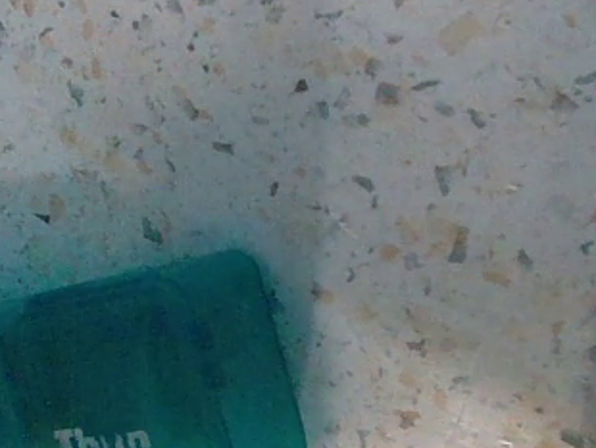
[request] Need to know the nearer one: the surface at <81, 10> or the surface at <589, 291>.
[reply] The surface at <589, 291>.
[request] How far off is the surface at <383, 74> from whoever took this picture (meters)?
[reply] 0.095 meters.
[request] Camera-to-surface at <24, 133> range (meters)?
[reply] 0.118 meters.
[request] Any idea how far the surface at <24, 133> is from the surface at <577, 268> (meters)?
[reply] 0.084 meters.
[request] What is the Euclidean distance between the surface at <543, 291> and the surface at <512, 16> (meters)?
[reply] 0.033 meters.
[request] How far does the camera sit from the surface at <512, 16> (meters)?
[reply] 0.087 meters.
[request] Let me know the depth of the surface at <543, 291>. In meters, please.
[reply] 0.091 meters.
